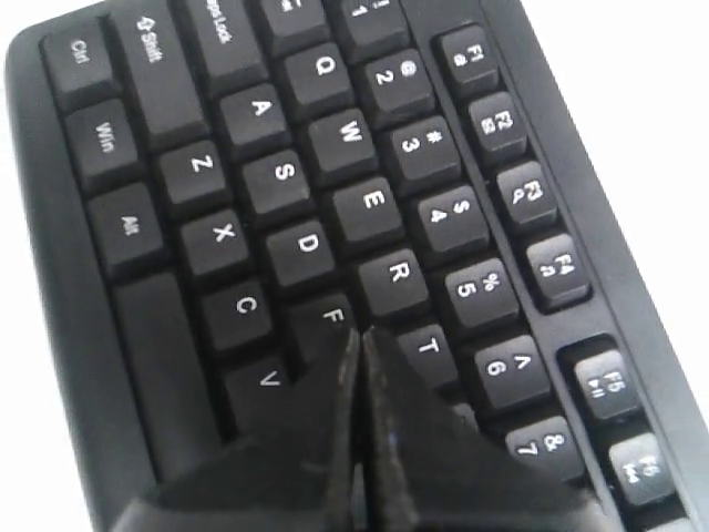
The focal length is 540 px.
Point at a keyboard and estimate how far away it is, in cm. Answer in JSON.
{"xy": [264, 177], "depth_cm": 13.7}
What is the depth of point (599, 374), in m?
0.13
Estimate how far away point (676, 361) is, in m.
0.13
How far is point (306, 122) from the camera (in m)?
0.14
